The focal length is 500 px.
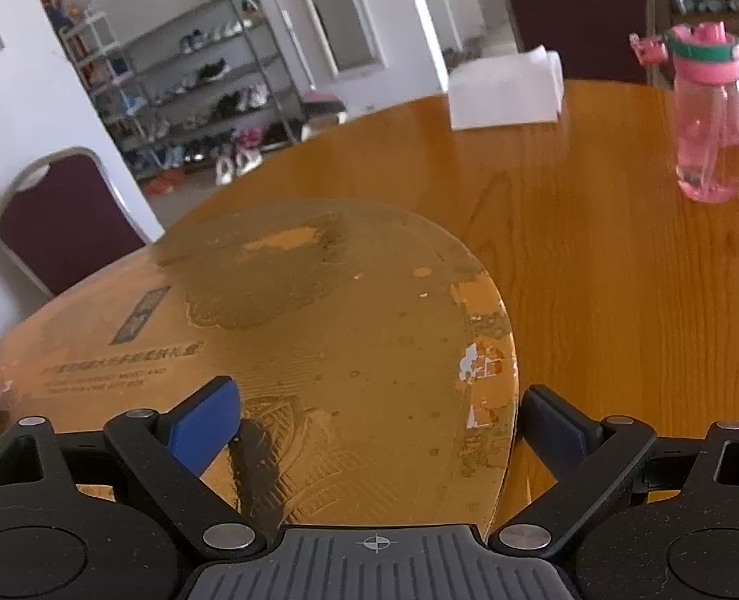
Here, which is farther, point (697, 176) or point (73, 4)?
point (73, 4)

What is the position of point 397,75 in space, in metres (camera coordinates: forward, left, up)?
(2.864, -0.165, 1.375)

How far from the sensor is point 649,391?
0.31m

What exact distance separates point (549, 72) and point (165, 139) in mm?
3391

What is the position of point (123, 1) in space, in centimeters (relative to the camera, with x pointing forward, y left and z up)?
(276.4, 175.7, 207.3)

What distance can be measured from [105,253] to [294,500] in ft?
4.82

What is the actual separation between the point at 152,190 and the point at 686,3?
3.65 metres

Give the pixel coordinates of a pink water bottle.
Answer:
(707, 117)

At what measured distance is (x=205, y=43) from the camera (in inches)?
107.61

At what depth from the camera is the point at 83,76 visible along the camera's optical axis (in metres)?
3.16

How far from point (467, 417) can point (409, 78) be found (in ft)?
10.12

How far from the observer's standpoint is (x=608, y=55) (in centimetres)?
108.0

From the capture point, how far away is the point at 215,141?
3.30 m

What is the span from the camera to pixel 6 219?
1132 millimetres

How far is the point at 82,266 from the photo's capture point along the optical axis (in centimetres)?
130.1

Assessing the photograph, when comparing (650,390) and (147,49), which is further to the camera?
(147,49)

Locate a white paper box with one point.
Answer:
(506, 89)

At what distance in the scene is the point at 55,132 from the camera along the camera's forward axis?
143.8 centimetres

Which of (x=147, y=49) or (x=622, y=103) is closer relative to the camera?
(x=622, y=103)
